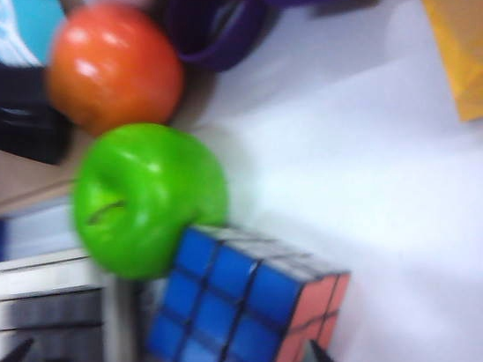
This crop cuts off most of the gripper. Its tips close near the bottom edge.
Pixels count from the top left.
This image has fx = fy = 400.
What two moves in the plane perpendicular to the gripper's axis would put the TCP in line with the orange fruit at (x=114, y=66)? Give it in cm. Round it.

left: 4 centimeters, up: 3 centimeters

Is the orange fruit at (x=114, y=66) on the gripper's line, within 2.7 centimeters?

no

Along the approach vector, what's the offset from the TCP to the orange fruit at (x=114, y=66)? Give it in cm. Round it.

14 centimeters

